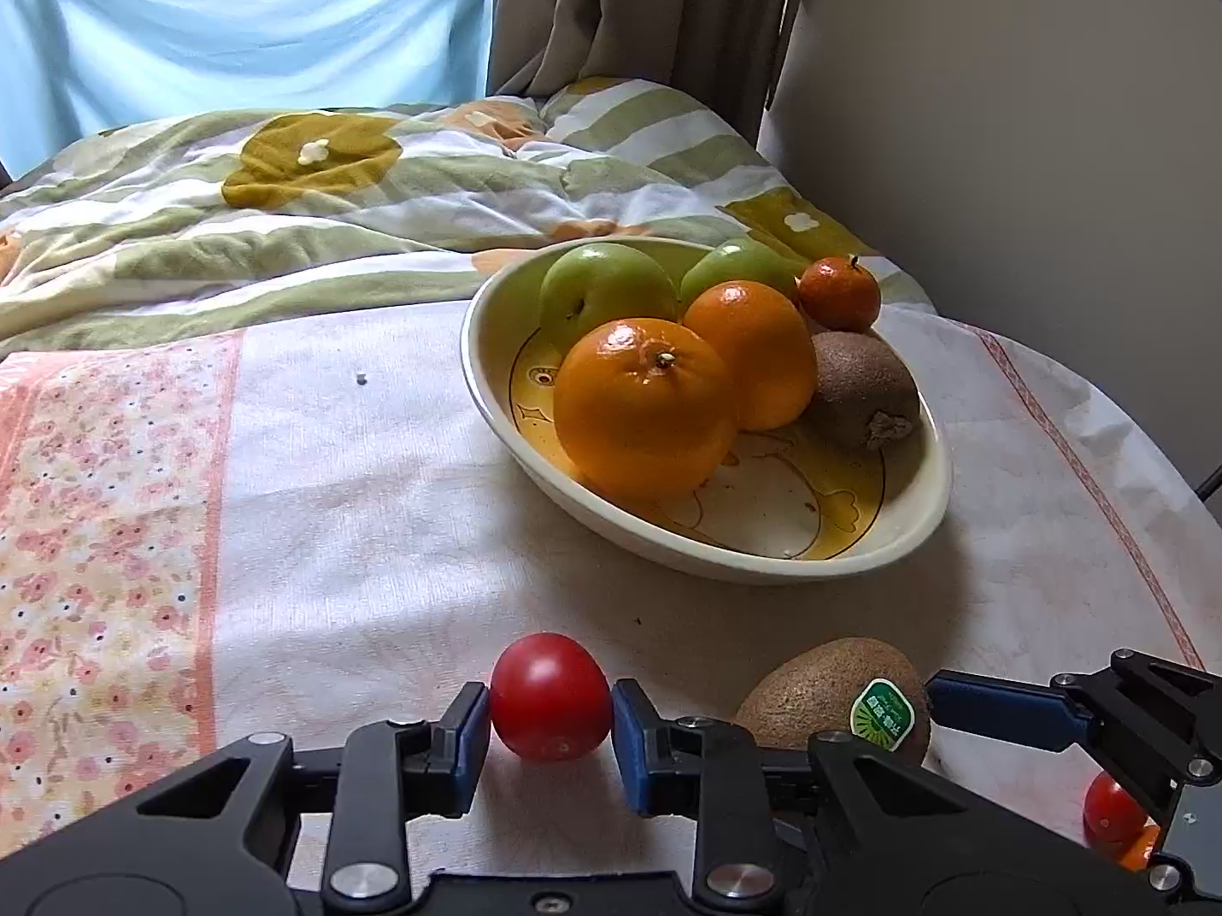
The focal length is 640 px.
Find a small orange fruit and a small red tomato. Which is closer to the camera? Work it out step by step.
Small orange fruit: at (645, 416), depth ≈ 18.5 cm
Small red tomato: at (550, 694), depth ≈ 14.2 cm
Compare the depths: 14.2 < 18.5
Closer to the camera: small red tomato
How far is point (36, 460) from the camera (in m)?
0.204
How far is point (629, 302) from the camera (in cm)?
22.2
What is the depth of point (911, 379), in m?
0.231
